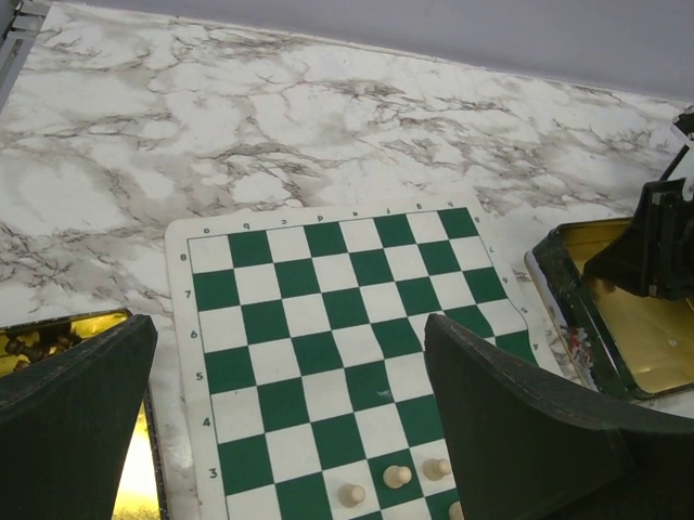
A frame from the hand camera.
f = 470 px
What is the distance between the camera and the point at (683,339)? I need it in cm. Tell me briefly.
The point at (683,339) sits 50.1 centimetres from the camera.
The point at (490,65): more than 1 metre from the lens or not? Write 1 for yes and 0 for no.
0
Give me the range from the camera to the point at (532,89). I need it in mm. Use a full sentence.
The z-distance from the camera to the point at (532,89) is 662 millimetres.
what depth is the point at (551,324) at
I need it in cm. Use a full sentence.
Along the camera's viewing axis, the point at (551,324) is 47.6 centimetres out.
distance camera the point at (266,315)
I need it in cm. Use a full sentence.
The distance between the lens and the point at (266,315) is 40.5 centimetres.
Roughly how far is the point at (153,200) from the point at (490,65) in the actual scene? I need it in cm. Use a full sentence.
A straight line from the point at (153,200) to the point at (490,65) would be 50.3 centimetres long.
